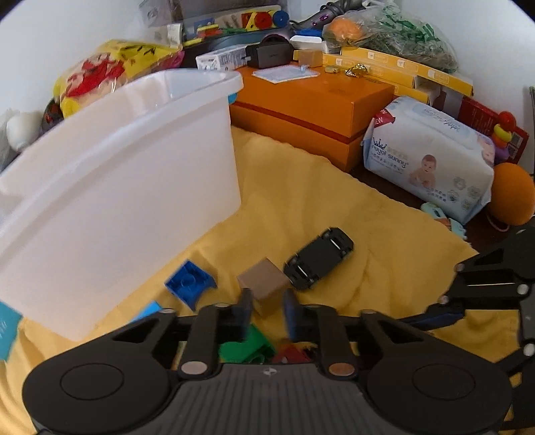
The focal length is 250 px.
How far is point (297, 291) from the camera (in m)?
0.19
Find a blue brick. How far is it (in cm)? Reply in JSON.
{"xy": [189, 283], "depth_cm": 19.5}
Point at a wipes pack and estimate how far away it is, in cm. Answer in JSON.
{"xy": [431, 157], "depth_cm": 21.4}
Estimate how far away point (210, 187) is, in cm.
20.9
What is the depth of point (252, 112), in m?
0.34
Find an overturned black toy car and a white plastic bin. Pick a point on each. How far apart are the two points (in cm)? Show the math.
Overturned black toy car: at (319, 258), depth: about 19.5 cm
White plastic bin: at (117, 181), depth: about 13.5 cm
Difference in the image plane: about 14.6 cm
Depth difference = 19.5 - 13.5 = 6.0 cm
Straight-line distance = sqrt(difference in the image plane^2 + depth difference^2) = sqrt(14.6^2 + 6.0^2) = 15.8 cm
